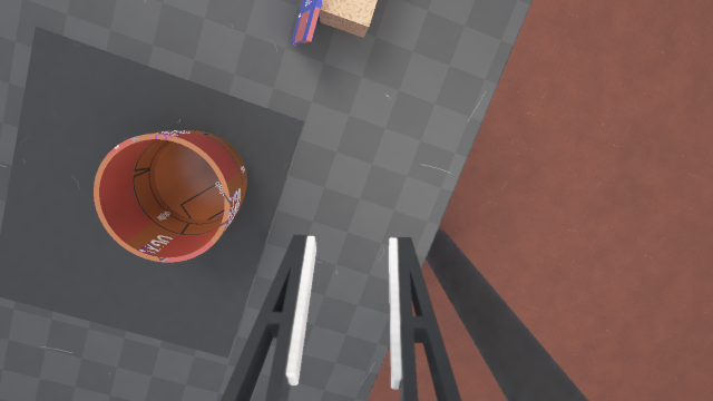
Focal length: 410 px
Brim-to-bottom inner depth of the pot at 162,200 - 3.5 in
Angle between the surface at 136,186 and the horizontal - 86 deg
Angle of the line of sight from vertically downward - 14 deg
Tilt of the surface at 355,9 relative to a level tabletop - 0 deg
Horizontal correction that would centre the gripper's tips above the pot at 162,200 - 5.7 in
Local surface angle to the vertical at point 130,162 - 2 deg
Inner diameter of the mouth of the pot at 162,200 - 3.8 in
